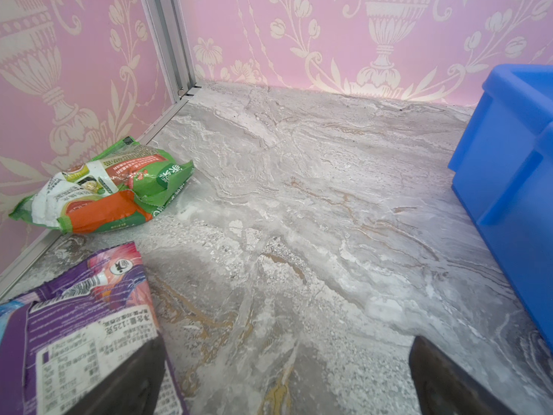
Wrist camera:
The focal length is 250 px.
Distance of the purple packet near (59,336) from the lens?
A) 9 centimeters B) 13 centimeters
B
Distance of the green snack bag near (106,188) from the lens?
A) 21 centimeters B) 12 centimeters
A
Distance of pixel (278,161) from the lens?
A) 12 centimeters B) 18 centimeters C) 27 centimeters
C
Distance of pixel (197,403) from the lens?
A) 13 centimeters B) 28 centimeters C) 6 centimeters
A
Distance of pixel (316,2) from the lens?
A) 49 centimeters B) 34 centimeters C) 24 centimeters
B
